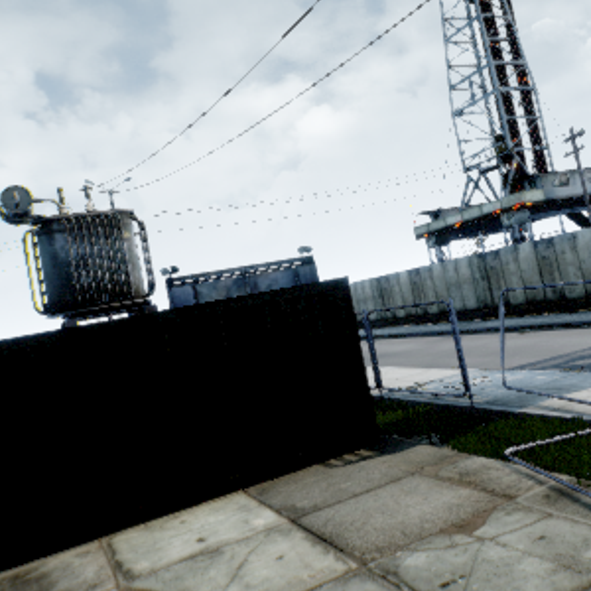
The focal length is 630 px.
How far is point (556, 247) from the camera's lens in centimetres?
2694

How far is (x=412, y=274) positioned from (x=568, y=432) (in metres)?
29.3

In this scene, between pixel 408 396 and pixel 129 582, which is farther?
pixel 408 396

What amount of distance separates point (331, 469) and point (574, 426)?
3869 mm

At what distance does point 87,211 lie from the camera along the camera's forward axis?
19732 millimetres

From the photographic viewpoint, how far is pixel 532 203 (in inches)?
1570

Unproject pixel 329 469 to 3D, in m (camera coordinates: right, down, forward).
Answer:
(0.62, 2.75, 10.33)

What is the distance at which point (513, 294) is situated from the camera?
3010cm

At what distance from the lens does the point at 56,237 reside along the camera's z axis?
18.8 metres

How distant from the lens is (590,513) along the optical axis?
640 centimetres

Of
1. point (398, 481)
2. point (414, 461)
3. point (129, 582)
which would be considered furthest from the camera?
point (414, 461)

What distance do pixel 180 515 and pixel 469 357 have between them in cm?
1358

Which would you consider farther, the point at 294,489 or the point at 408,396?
the point at 408,396

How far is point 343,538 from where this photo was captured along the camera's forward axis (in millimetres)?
7336

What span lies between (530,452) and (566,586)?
420cm

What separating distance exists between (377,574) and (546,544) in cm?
164

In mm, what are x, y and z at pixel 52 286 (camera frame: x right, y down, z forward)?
(-6766, -335, 18778)

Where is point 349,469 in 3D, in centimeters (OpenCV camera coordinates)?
(91, 269, 1007)

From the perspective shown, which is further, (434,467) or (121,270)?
(121,270)

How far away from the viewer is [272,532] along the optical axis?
8081 mm

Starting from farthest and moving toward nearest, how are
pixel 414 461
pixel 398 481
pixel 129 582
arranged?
pixel 414 461 > pixel 398 481 > pixel 129 582

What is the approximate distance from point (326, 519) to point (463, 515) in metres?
1.81

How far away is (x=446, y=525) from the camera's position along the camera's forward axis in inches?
276
